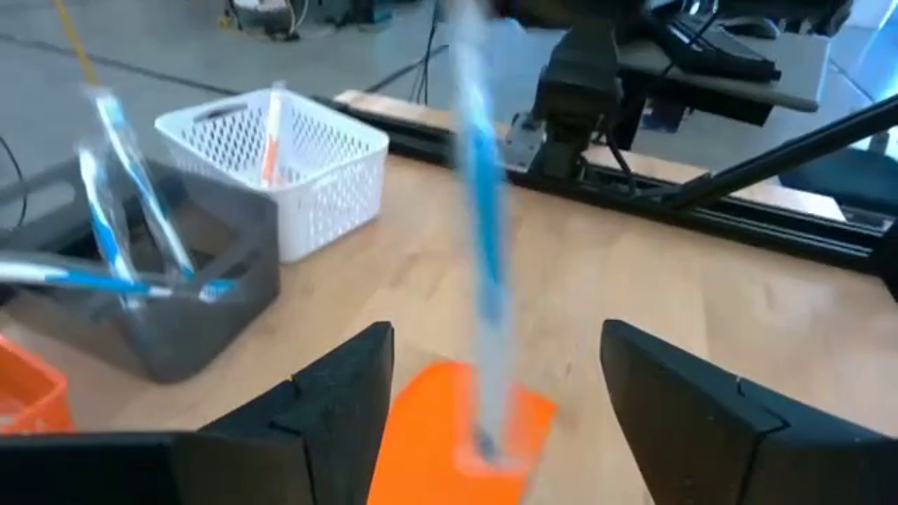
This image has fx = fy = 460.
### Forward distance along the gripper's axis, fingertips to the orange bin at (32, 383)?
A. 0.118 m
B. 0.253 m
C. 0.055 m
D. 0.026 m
A

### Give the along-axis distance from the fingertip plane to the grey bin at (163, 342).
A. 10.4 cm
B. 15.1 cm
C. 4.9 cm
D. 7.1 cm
B

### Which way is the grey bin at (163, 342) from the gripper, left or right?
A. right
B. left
B

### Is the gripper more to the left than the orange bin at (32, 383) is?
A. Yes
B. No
B

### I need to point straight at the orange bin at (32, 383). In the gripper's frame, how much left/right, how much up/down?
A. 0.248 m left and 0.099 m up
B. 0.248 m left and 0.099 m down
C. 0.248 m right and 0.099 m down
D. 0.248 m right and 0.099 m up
B

